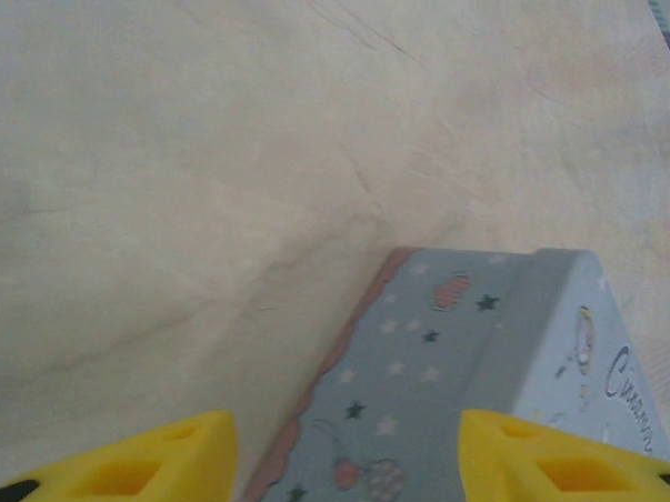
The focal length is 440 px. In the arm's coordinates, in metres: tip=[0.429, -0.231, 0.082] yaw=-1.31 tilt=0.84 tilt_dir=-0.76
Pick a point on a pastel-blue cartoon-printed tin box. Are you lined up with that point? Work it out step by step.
Pastel-blue cartoon-printed tin box: at (452, 332)
Where the gripper would land if it went straight down: (216, 375)
Offset right in the picture ≈ 0.053 m
Offset up in the picture ≈ 0.013 m
Picture right, in the arm's axes = (cos(yaw), sin(yaw)) = (cos(-1.31), sin(-1.31)) = (0.258, -0.966)
Picture up, in the arm's axes = (-sin(yaw), cos(yaw)) = (0.966, 0.258)
Move = offset right × picture right + offset up × picture up = 0.053 × (0.258, -0.966) + 0.013 × (0.966, 0.258) = (0.026, -0.048) m
Target = tip + move = (0.429, -0.231) + (0.026, -0.048) = (0.455, -0.279) m
Length of the move = √(0.026² + (-0.048)²) = 0.055 m
Lined up (within 0.02 m)? 0.055 ≥ 0.02, so no
